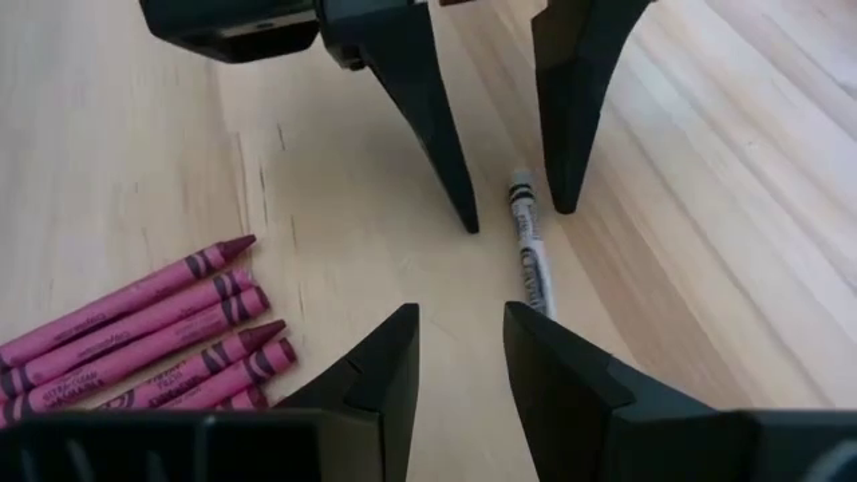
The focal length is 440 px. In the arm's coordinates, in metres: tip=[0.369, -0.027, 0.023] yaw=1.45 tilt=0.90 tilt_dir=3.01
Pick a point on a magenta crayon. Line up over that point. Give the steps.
Magenta crayon: at (204, 326)
Going straight down, the gripper lands at: (456, 354)
Offset right in the picture ~ -0.076 m
Offset up in the picture ~ 0.005 m
Picture right, in the arm's axes = (cos(yaw), sin(yaw)) = (cos(1.45), sin(1.45)) = (0.121, 0.993)
Picture up, in the arm's axes = (-sin(yaw), cos(yaw)) = (-0.993, 0.121)
Move = offset right * picture right + offset up * picture up = -0.076 * (0.121, 0.993) + 0.005 * (-0.993, 0.121) = (-0.014, -0.075) m
New position = tip + move = (0.369, -0.027) + (-0.014, -0.075) = (0.355, -0.102) m
Distance to move = sqrt((-0.014)**2 + (-0.075)**2) = 0.076 m
Already lined up (within 0.02 m)? 0.076 >= 0.02, so no
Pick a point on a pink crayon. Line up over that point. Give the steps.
Pink crayon: at (43, 368)
Going straight down, the gripper lands at: (456, 354)
Offset right in the picture ~ -0.118 m
Offset up in the picture ~ -0.009 m
Picture right, in the arm's axes = (cos(yaw), sin(yaw)) = (cos(1.45), sin(1.45)) = (0.121, 0.993)
Picture up, in the arm's axes = (-sin(yaw), cos(yaw)) = (-0.993, 0.121)
Move = offset right * picture right + offset up * picture up = -0.118 * (0.121, 0.993) + (-0.009) * (-0.993, 0.121) = (-0.005, -0.118) m
New position = tip + move = (0.369, -0.027) + (-0.005, -0.118) = (0.364, -0.145) m
Distance to move = sqrt((-0.005)**2 + (-0.118)**2) = 0.118 m
Already lined up (within 0.02 m)? 0.118 >= 0.02, so no
